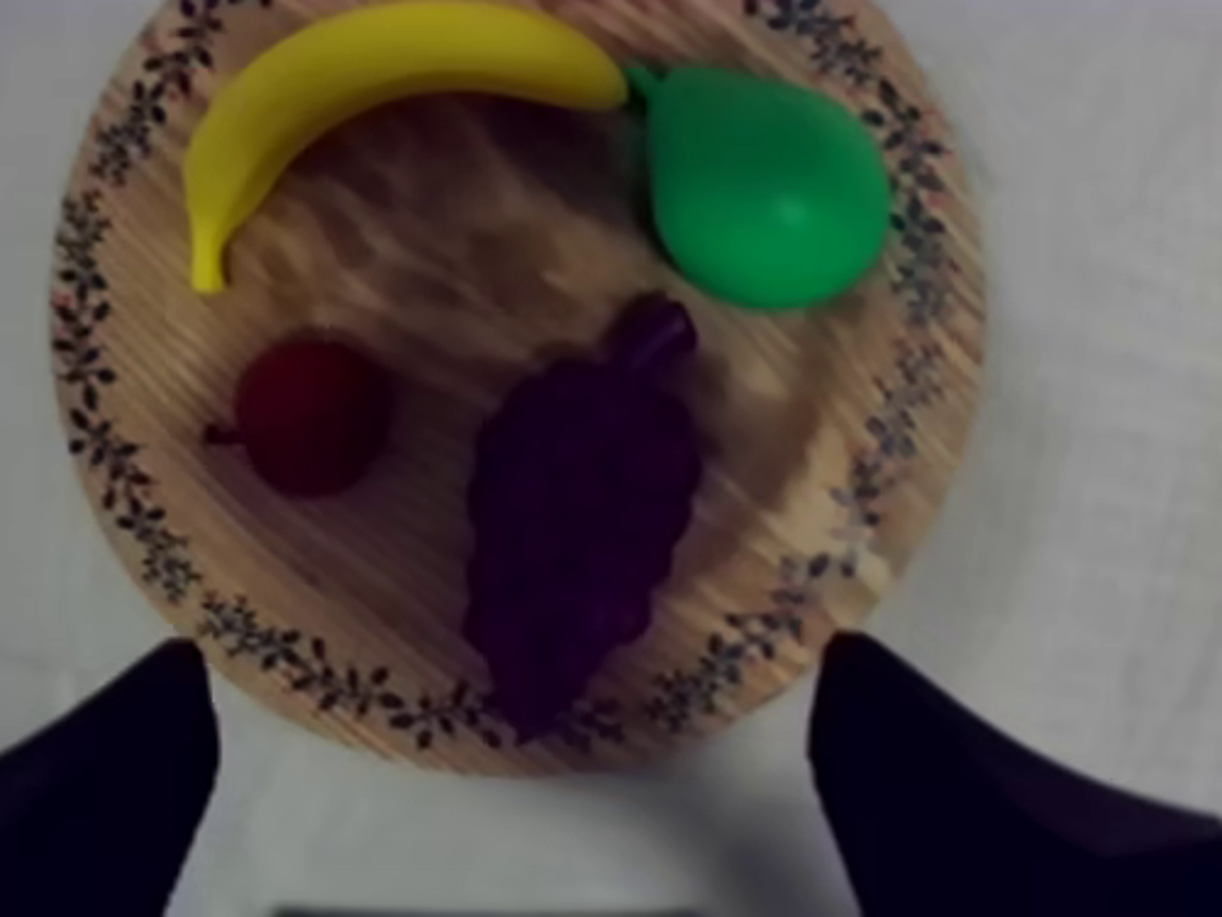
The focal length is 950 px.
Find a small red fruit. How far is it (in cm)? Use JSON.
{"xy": [306, 415], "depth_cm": 25.8}
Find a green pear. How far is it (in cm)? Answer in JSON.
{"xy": [764, 184], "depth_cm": 22.1}
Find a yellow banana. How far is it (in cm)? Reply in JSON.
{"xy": [367, 84], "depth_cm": 25.4}
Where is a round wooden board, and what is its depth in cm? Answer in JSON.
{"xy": [854, 467], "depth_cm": 28.2}
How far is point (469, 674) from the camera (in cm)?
30.2
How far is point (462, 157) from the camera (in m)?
0.283
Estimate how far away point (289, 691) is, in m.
0.306
